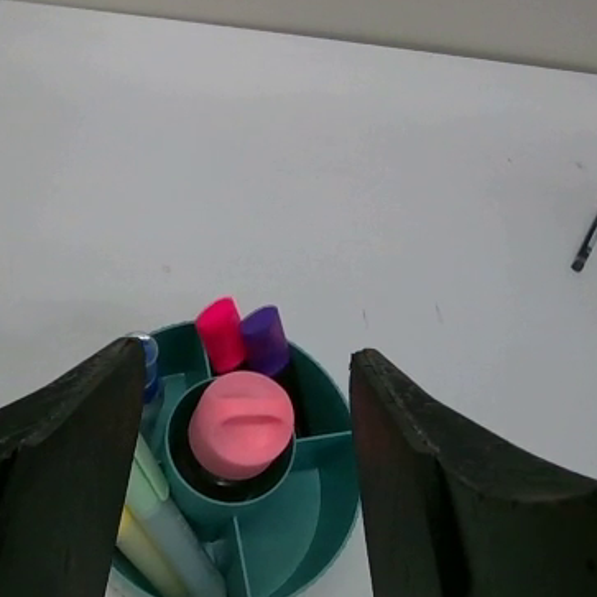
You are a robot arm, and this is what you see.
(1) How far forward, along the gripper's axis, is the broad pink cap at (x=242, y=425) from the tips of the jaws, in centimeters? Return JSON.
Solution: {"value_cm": 4.2}
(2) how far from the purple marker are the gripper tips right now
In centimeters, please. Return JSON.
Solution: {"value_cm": 19.2}
